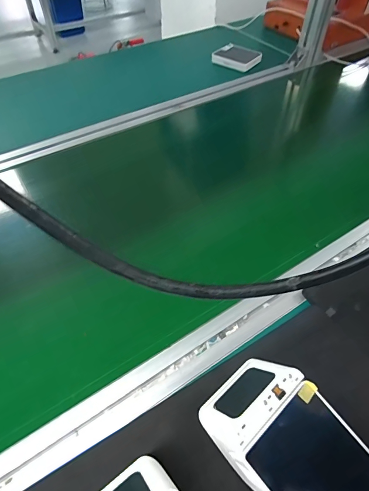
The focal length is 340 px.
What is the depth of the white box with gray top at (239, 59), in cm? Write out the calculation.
Edges: (213, 51), (257, 64)
Physical size ~ 11.0 cm
Size in pixels = sqrt((257 - 213)**2 + (64 - 51)**2) = 46 px
Depth = focal length * physical size / size in pixels = 340 * 11.0 / 46 = 81.3 cm
